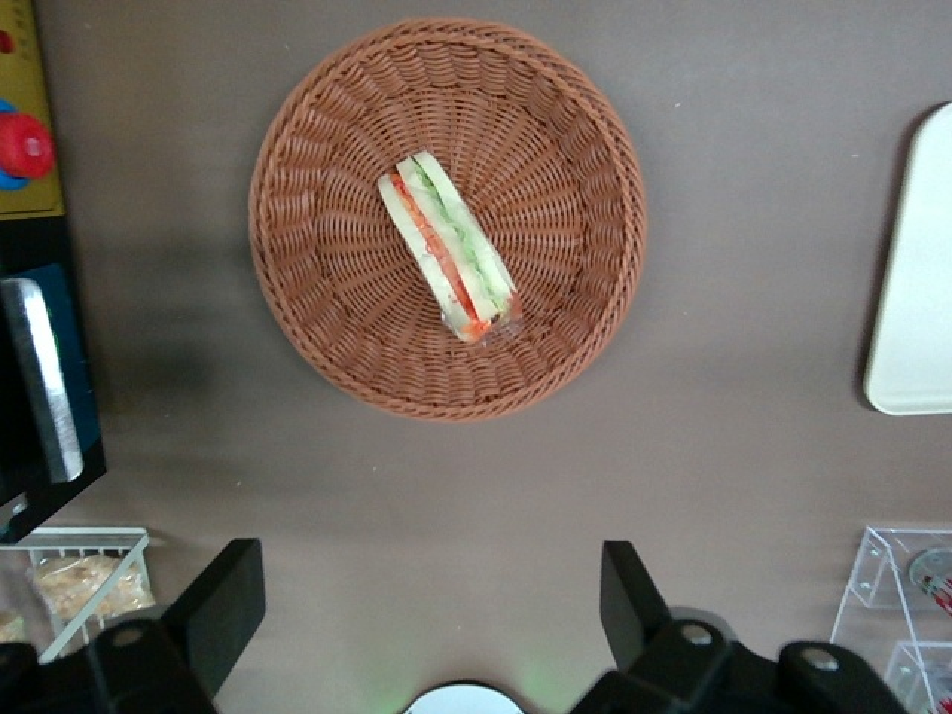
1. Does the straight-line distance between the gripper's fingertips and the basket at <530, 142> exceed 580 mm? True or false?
False
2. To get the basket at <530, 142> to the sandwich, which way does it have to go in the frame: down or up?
down
